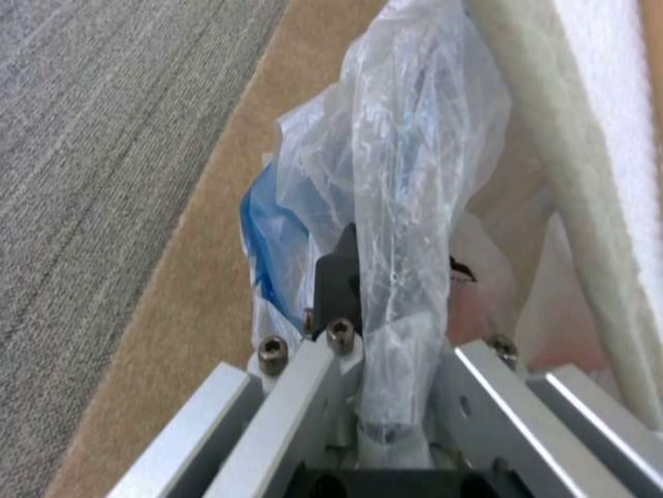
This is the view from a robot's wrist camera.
> I'm trying to tell which is farther from the camera, the point at (323, 388) or the point at (386, 256).
point at (386, 256)
> How far back from the lens is the point at (131, 163)? Report lengths in cm. Leave out the unit.
44.5
> Would you say the point at (41, 378) sits under 20 cm away from the camera?
No.
> What is the depth value of the point at (106, 274)? Report lengths in cm. Leave out the unit.
38.7
> What is the true 3D distance from the point at (323, 388) to the point at (371, 91)? Report lengths in cm. Leave out the unit.
7.3
